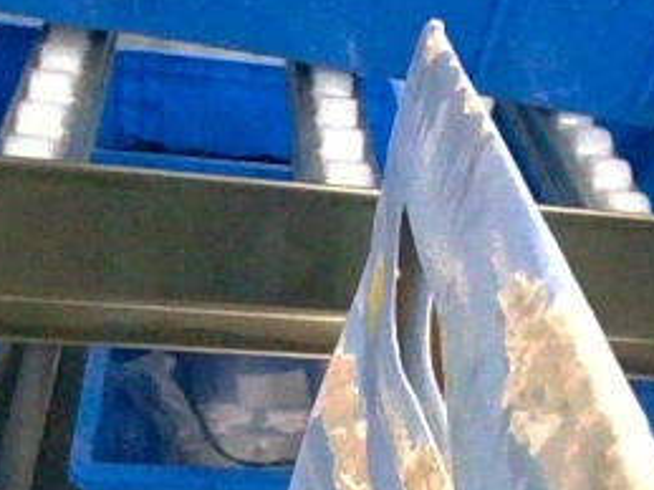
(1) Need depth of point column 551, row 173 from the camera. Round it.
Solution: 58 cm
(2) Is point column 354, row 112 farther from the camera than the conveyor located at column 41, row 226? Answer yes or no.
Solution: yes
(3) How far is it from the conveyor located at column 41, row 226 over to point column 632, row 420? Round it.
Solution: 40 cm
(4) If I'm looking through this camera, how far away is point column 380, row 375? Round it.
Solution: 15 cm
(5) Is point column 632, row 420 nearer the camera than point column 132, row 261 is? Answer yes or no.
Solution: yes
